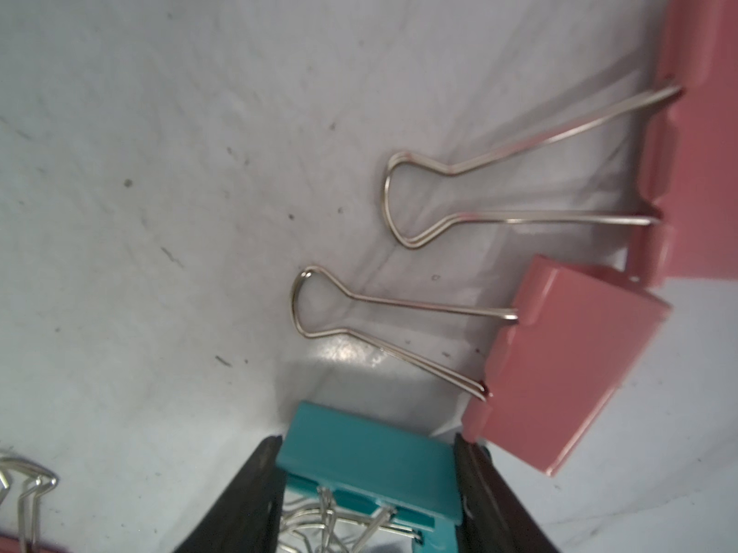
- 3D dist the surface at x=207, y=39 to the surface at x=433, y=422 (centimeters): 10.4
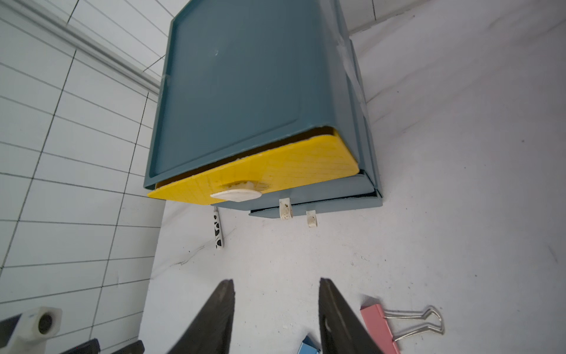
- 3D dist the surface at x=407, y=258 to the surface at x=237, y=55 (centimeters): 27.6
